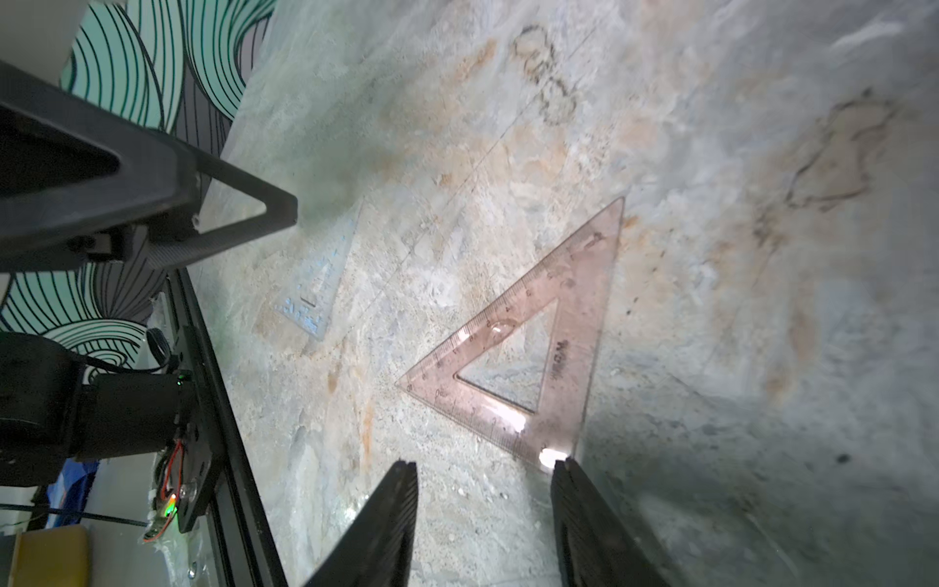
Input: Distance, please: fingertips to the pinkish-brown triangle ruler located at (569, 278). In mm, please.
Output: 64 millimeters
